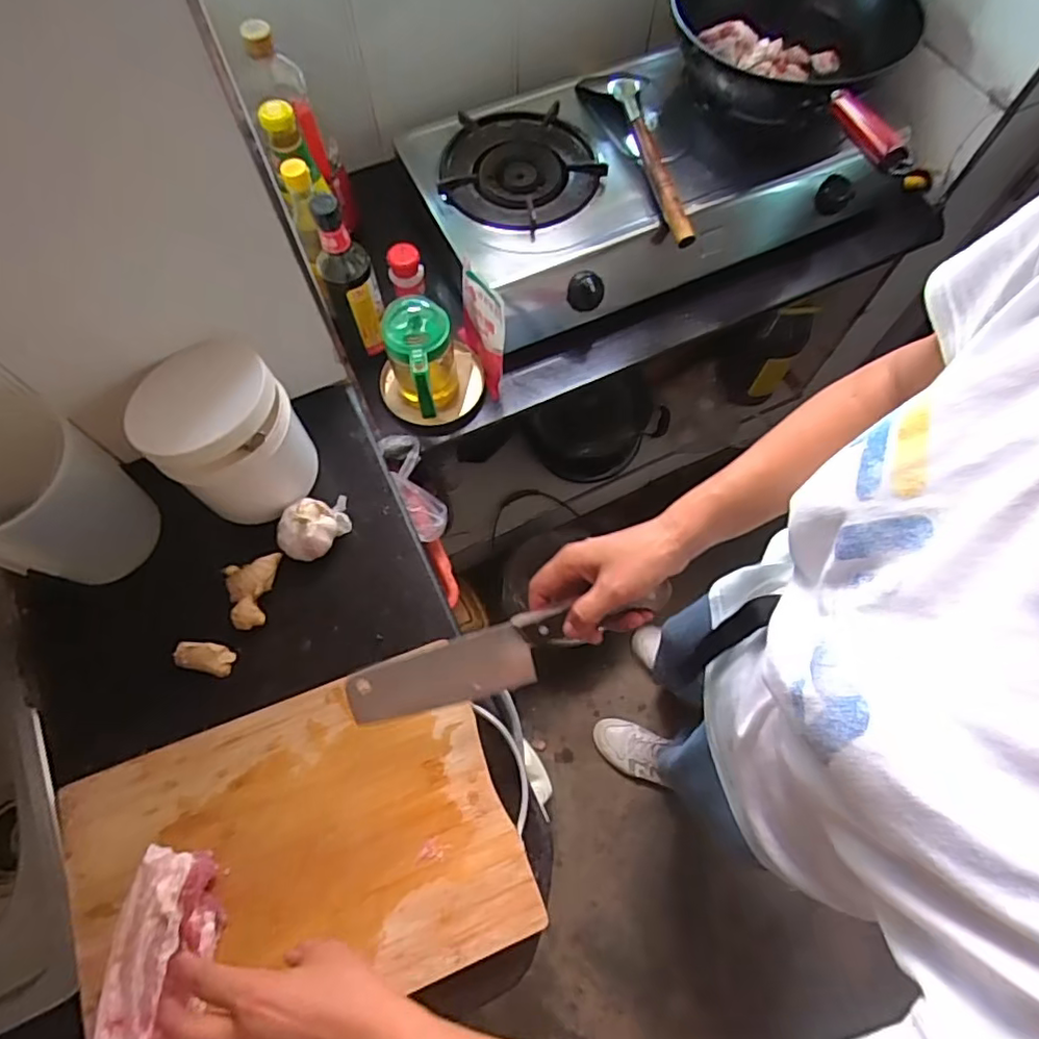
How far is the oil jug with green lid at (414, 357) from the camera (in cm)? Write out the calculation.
Opposite edges: (412, 296), (428, 419)
Real span ≈ 16.1 cm
Span in pixels = √((428 - 412)² + (419 - 296)²) = 124 px
Focal length ≈ 620 px
Distance = focal length · real span / span in pixels = 620 · 16.1 / 124 = 80.5 cm
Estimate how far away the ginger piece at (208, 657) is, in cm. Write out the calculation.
Opposite edges: (175, 650), (234, 664)
Real span ≈ 5.5 cm
Span in pixels = √((234 - 175)² + (664 - 650)²) = 61 px
Distance = focal length · real span / span in pixels = 620 · 5.5 / 61 = 55.9 cm
